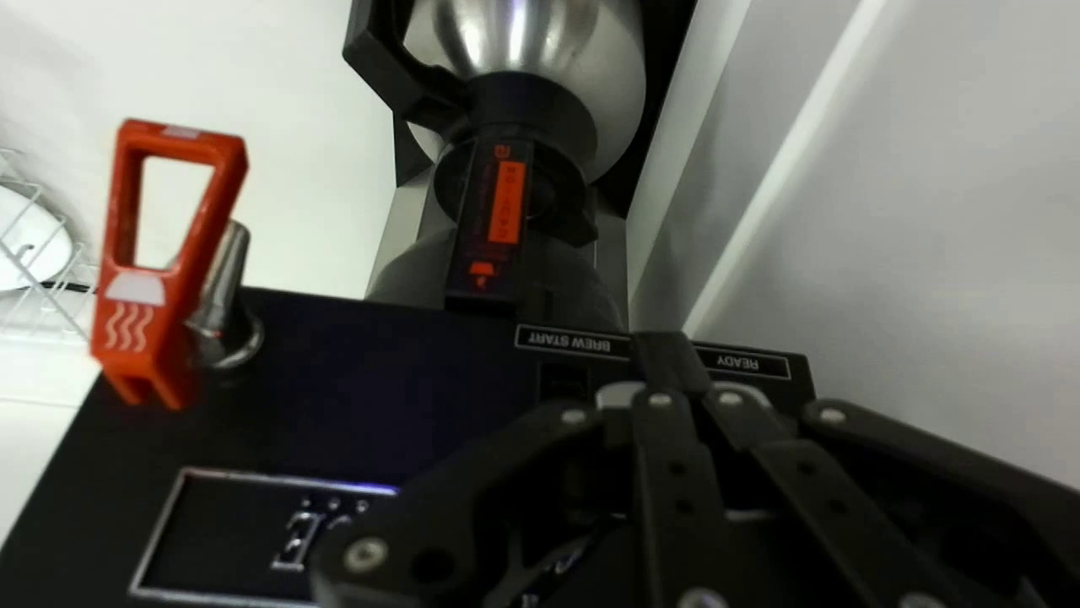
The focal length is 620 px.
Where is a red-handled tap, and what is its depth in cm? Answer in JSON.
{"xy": [173, 270], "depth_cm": 13.9}
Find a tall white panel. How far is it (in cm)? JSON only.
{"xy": [894, 212], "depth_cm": 27.8}
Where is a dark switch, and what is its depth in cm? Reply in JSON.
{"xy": [564, 382], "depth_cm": 18.9}
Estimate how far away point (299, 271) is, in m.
0.734
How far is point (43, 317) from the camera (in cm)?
75.5
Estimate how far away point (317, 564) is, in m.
0.082
